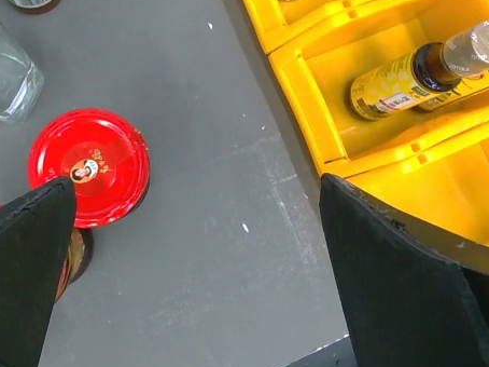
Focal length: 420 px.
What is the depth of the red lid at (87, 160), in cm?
22.9
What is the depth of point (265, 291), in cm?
35.9
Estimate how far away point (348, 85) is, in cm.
39.2
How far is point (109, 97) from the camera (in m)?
0.371
